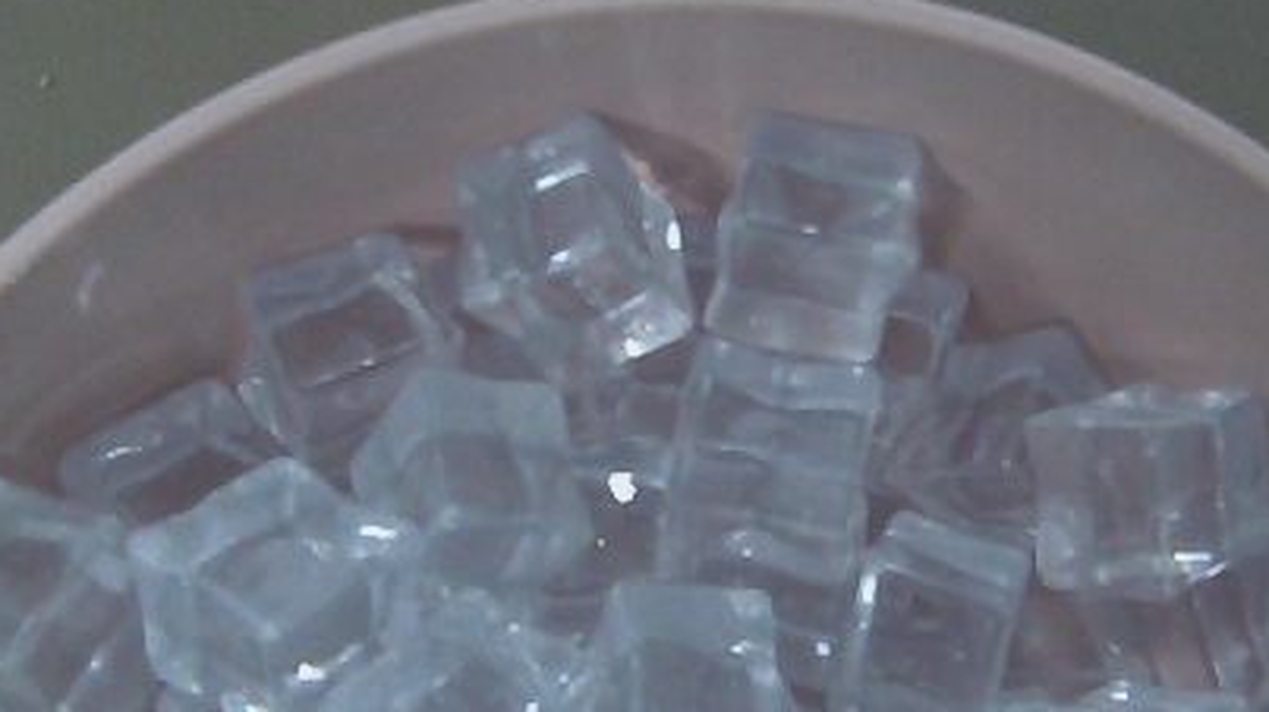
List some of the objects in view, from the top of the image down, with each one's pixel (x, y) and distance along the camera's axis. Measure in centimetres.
clear plastic ice cube: [817, 234]; 18.1 cm
clear plastic ice cube: [568, 253]; 17.7 cm
clear plastic ice cube: [335, 335]; 17.8 cm
clear plastic ice cube: [168, 455]; 18.2 cm
clear plastic ice cube: [958, 458]; 19.6 cm
clear plastic ice cube: [480, 467]; 17.8 cm

